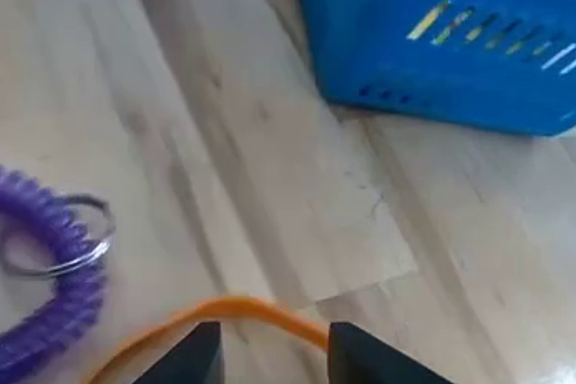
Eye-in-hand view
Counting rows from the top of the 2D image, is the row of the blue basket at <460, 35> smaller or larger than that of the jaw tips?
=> The row number is smaller for the blue basket at <460, 35>.
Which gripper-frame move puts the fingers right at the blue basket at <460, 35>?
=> The fingertips need to go 44 mm right, 58 mm up and 44 mm forward.
